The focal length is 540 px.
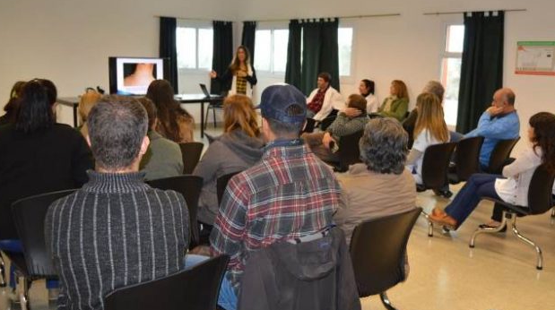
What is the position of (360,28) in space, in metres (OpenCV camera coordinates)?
(1.30, -1.98, 8.33)

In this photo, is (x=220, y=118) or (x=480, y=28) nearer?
(x=480, y=28)

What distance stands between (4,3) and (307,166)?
307 inches

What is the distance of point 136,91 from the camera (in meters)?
8.24

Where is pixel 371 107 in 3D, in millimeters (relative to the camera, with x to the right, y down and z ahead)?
(1409, -718, 7979)

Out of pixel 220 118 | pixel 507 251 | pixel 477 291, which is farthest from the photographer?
pixel 220 118

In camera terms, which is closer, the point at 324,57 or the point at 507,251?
the point at 507,251

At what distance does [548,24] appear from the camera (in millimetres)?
6076

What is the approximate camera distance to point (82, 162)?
260 cm

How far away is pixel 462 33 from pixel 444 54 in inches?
13.7

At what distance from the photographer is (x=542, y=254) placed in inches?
156

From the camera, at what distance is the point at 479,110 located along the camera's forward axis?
6788 millimetres

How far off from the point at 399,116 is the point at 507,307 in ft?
14.3

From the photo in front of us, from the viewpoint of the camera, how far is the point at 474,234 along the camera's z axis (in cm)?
411

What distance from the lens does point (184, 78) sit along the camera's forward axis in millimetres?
10285

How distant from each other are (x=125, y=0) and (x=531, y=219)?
7.27 meters

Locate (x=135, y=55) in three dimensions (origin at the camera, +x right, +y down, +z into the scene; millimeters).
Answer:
(-2476, -1733, 9463)

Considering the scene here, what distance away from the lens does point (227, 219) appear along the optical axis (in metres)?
1.75

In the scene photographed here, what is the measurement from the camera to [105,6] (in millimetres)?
8949

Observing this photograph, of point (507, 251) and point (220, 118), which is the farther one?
point (220, 118)

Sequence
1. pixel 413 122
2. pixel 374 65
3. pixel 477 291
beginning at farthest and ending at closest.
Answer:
pixel 374 65
pixel 413 122
pixel 477 291

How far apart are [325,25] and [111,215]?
25.7 ft

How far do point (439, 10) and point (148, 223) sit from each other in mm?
6585
